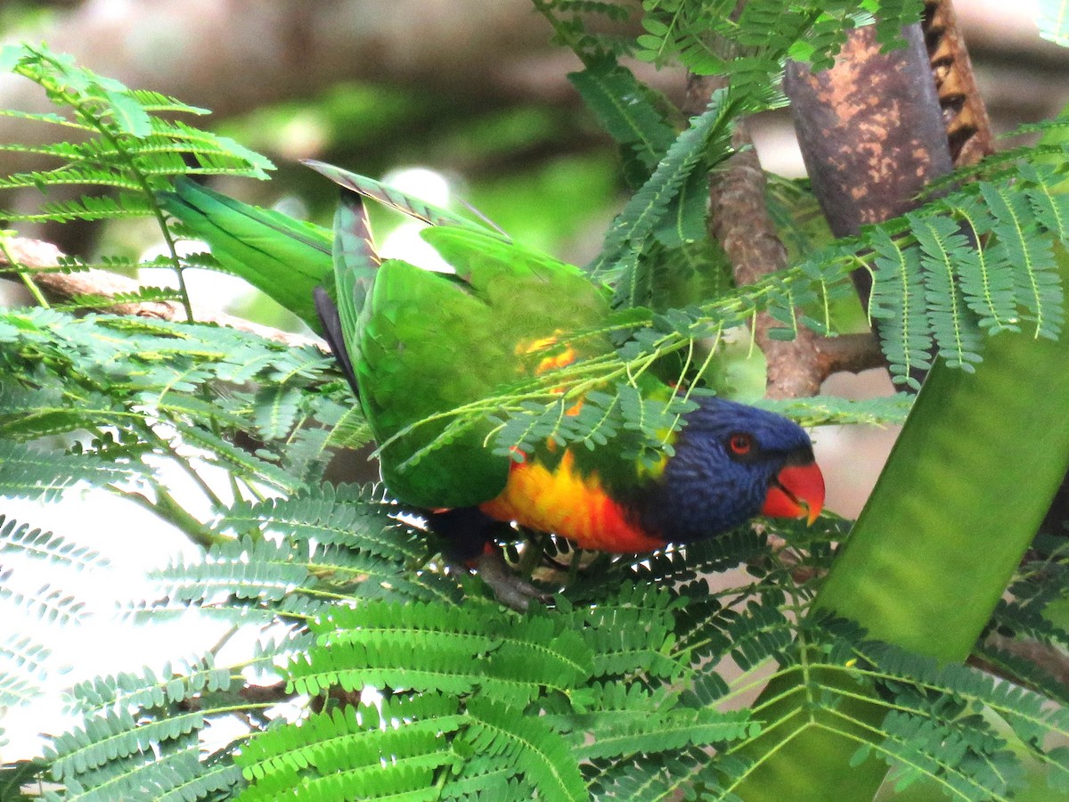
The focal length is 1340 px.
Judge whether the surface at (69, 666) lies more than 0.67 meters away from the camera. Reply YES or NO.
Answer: NO
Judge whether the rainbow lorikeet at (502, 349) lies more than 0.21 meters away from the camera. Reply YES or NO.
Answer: YES
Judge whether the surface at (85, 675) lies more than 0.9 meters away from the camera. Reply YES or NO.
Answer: NO
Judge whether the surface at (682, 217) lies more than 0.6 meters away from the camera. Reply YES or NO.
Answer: NO
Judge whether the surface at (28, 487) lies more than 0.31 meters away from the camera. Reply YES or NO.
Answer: YES
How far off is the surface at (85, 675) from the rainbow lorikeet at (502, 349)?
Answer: About 0.177 meters, straight-line.
